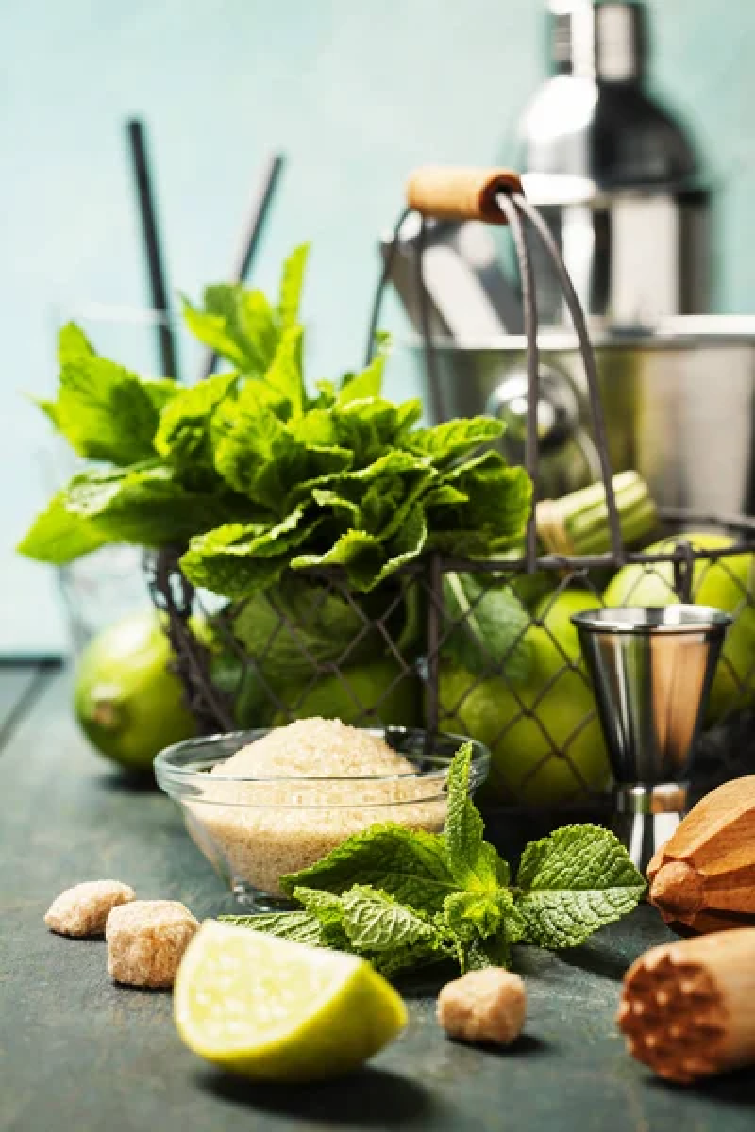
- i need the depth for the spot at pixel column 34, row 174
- 115.1 centimetres.
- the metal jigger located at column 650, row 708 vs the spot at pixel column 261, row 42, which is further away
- The spot at pixel column 261, row 42.
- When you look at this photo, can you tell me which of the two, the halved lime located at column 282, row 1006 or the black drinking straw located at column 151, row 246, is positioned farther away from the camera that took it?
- The black drinking straw.
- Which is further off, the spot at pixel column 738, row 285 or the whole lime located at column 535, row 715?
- The spot at pixel column 738, row 285.
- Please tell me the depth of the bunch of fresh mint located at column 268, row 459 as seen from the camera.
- 70.5 centimetres.
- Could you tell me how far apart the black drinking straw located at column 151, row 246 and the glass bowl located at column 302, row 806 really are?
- 31.4 centimetres.
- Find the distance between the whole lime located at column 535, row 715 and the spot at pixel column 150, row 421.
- 14.4 centimetres.
